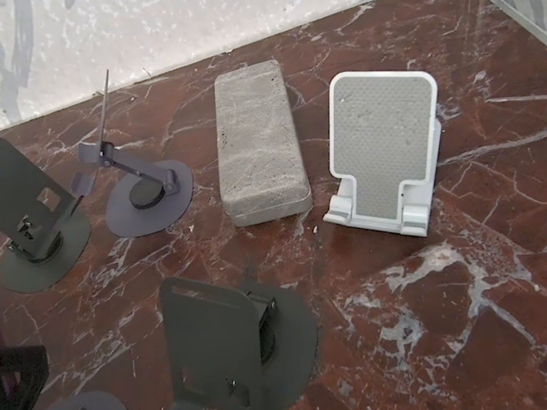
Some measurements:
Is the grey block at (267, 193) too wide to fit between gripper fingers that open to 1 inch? Yes
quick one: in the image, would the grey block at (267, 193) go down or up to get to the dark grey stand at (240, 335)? Down
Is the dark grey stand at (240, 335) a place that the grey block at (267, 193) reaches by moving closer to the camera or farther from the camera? Closer
